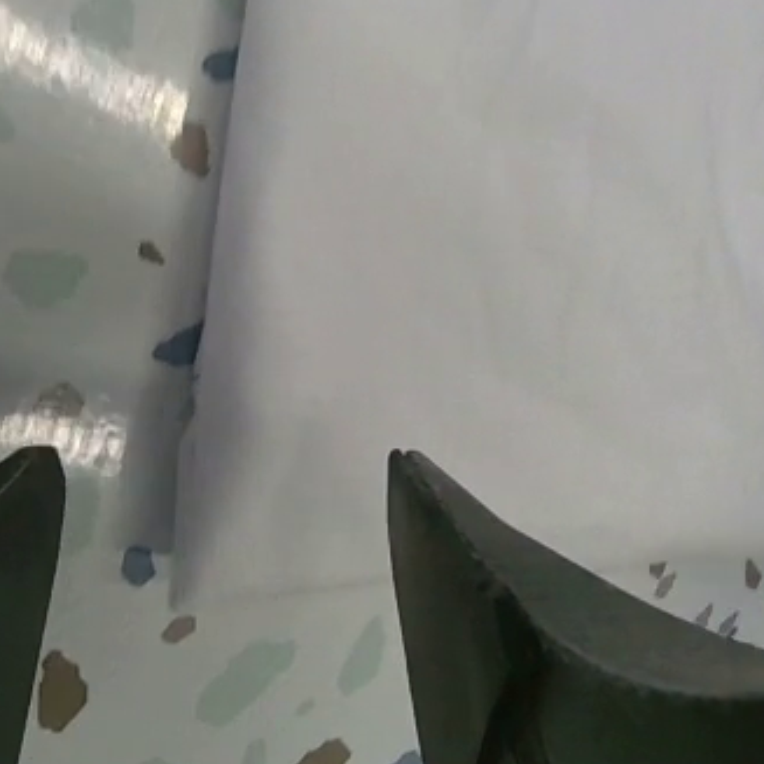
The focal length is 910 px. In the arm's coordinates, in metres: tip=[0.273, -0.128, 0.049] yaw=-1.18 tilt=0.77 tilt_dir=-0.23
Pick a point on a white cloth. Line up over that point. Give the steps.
White cloth: at (592, 15)
Spot straight below the gripper: (126, 393)
Gap right in the picture ≈ 0.119 m
Gap up in the picture ≈ 0.078 m
Picture right, in the arm's axes = (cos(yaw), sin(yaw)) = (cos(-1.18), sin(-1.18)) = (0.381, -0.925)
Picture up, in the arm's axes = (-sin(yaw), cos(yaw)) = (0.925, 0.381)
Move = gap right × picture right + gap up × picture up = 0.119 × (0.381, -0.925) + 0.078 × (0.925, 0.381) = (0.117, -0.080) m
New position = tip + move = (0.273, -0.128) + (0.117, -0.080) = (0.390, -0.208) m
Length of the move = √(0.117² + (-0.080)²) = 0.142 m
Lined up already (within 0.02 m)? 0.142 ≥ 0.02, so no
